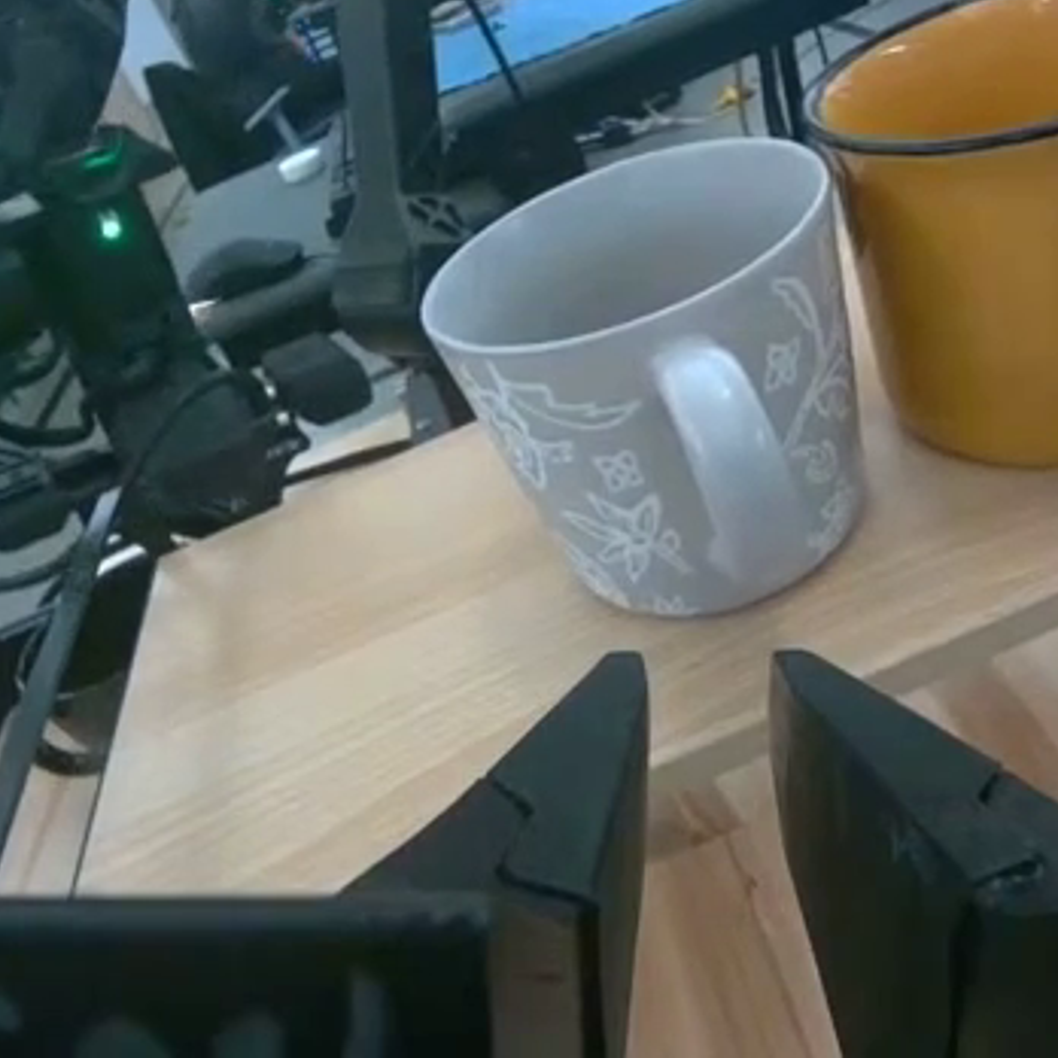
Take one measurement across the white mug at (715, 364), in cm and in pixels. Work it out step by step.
Physical size: about 8.5 cm
Endpoints: (512, 466), (844, 300)
Apparent size = sqrt((844 - 512)^2 + (466 - 300)^2) = 371 px
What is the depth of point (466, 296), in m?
0.255
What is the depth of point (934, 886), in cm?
6.9
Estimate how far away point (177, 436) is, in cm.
40.2
